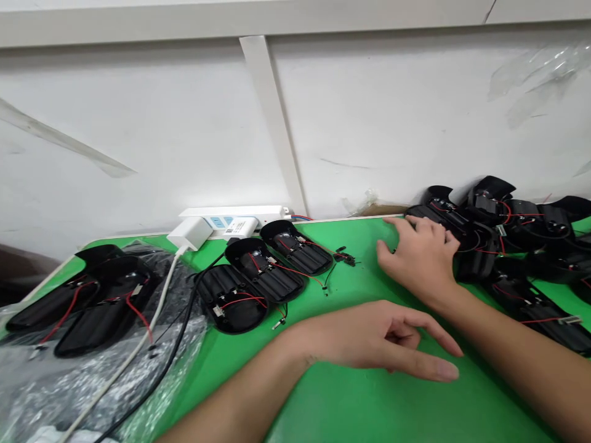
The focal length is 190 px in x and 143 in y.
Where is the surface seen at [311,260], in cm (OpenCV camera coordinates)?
(2.6, 7.8, 29.6)

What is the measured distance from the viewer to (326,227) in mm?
376

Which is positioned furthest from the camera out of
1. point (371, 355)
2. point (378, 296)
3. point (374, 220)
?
point (374, 220)

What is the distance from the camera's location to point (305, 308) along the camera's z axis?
0.885 ft

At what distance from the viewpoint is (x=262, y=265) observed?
0.312m

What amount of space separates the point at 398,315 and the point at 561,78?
443mm

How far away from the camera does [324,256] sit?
0.297 metres

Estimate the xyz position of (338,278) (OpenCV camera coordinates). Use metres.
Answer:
(0.069, 0.116, 0.292)

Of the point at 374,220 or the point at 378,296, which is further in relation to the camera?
the point at 374,220

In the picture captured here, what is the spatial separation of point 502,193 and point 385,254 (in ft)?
1.019

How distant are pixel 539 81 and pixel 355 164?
0.885 ft

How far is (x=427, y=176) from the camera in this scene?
333 millimetres

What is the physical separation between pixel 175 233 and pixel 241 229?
10.1 cm

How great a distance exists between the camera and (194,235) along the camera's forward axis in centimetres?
37.4

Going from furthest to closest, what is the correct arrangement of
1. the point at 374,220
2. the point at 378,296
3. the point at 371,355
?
the point at 374,220 > the point at 378,296 > the point at 371,355

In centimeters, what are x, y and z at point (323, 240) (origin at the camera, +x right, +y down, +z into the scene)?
(5.5, 4.6, 35.2)

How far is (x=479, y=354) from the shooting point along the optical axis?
0.552ft

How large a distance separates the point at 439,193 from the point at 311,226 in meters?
0.277

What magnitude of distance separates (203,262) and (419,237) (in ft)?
1.146

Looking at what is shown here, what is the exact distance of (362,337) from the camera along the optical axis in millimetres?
151

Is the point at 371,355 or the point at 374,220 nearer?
the point at 371,355

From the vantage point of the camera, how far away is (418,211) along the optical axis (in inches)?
12.82
